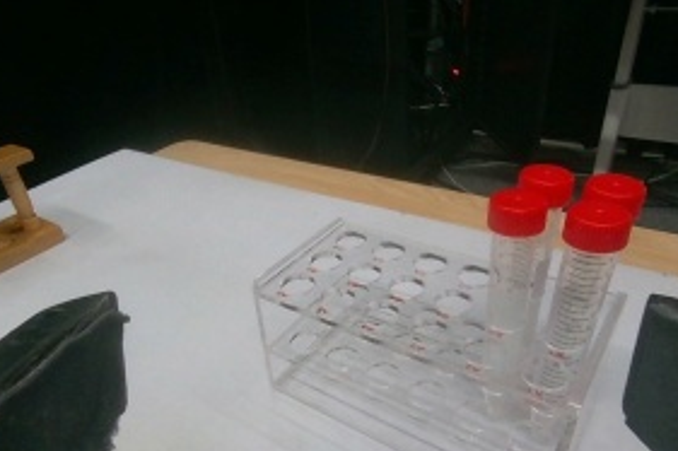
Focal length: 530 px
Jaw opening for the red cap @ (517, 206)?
About 2.0 centimeters.
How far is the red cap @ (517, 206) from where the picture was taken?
About 18.9 centimeters.
